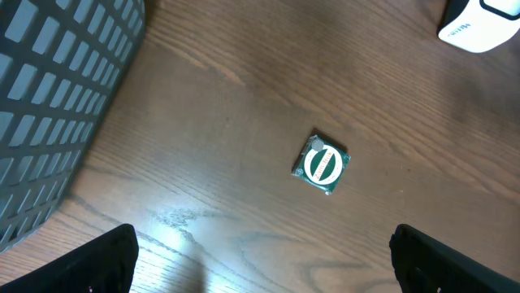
How much should the claw move across and up or down to aim at the grey slatted basket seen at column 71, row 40 in centimetres? Leave out the unit. Use signs: + is right and down.
(-15.4, -5.7)

How far to the side of the end effector does the round white logo seen at column 314, row 177 lie in centimetres? Leave out the unit. Positive means right.
7.5

What is the depth gap between the gripper fingertips and the round white logo seen at column 314, row 177, along the approach direction only in centimetres? Leave out the unit.
24.8

Do we move right or left to line up with the green packet?
right

Moving forward 40cm along where it's aimed, does the hand stay short of the green packet? (yes/no)
No

How far should I advance the hand so its fingertips are level with the grey slatted basket in centimetres? Leave out the unit.
15.6

